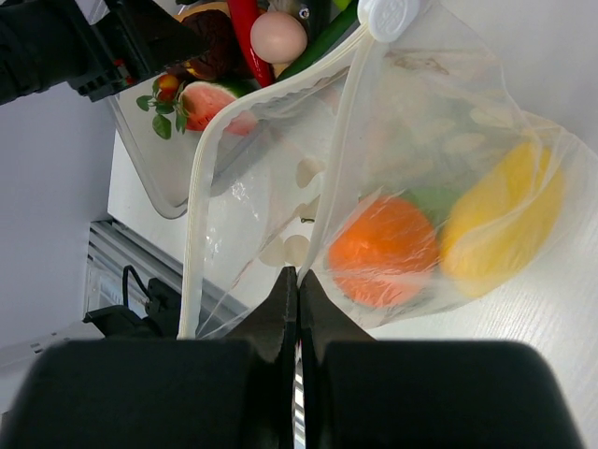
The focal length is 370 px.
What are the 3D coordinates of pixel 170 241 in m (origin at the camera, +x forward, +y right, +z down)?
(0.587, -0.213, 0.021)

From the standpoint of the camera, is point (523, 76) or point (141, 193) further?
point (141, 193)

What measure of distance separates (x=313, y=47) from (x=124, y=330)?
39.9 cm

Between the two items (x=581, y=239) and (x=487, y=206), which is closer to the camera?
(x=487, y=206)

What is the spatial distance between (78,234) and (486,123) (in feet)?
2.371

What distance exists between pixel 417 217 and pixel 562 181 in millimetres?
110

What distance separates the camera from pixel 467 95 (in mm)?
314

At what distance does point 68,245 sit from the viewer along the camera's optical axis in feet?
2.296

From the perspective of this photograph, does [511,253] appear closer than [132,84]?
Yes

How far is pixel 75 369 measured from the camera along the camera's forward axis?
0.107 feet

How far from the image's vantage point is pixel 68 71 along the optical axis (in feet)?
0.936

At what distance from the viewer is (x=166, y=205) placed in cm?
43.1

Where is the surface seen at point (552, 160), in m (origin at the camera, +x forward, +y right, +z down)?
(0.268, 0.185, -0.050)

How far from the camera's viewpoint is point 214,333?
53.5 cm

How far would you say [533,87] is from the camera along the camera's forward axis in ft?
0.959

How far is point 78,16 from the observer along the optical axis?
0.895 ft

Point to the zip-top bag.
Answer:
(448,140)

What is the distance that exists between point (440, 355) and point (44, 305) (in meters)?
0.858
